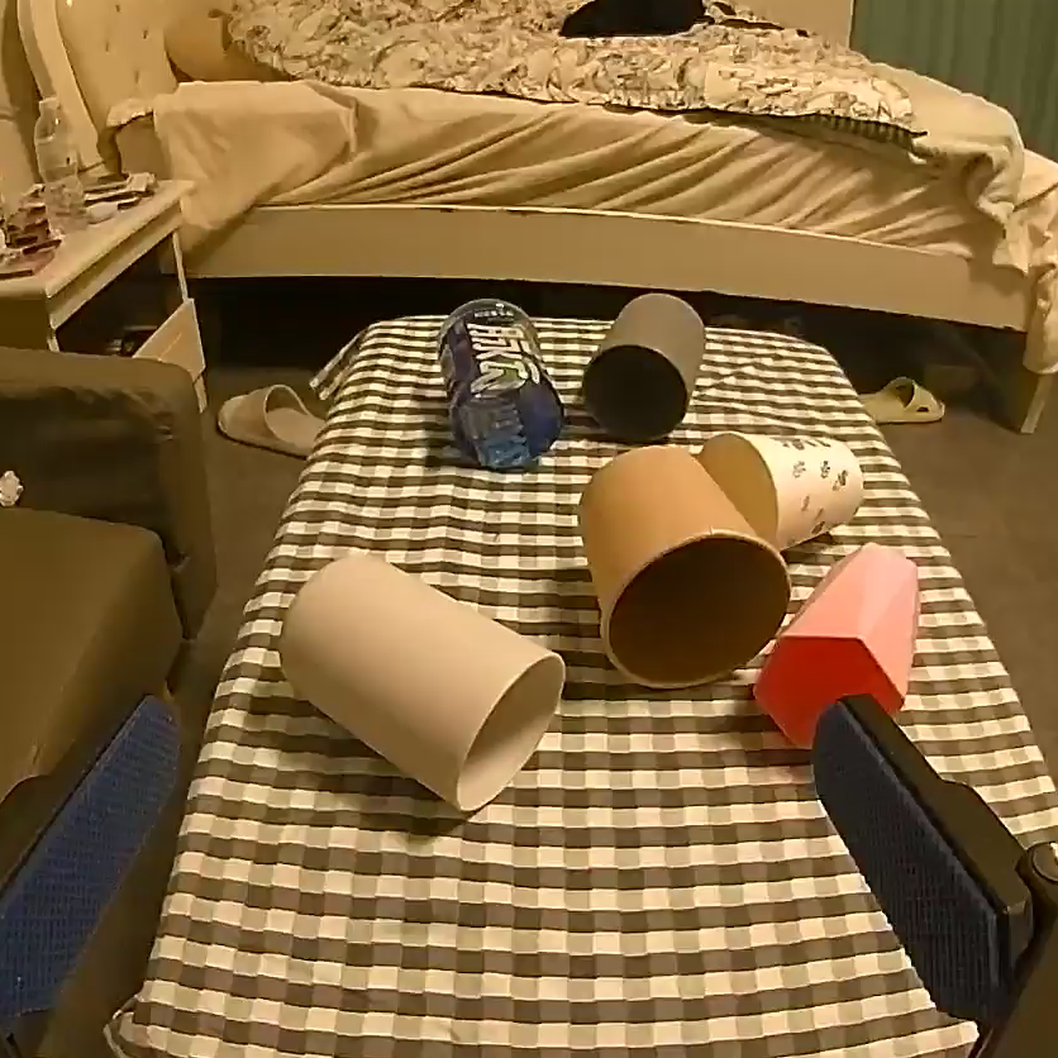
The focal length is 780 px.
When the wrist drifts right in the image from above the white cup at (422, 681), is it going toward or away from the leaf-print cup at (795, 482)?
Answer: toward
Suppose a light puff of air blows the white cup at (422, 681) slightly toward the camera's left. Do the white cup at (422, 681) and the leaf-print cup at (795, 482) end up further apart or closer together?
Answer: further apart
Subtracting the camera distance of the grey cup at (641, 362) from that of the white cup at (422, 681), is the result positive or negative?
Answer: negative
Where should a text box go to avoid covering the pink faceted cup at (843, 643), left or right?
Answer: left
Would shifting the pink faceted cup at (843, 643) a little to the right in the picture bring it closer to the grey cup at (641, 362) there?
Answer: no
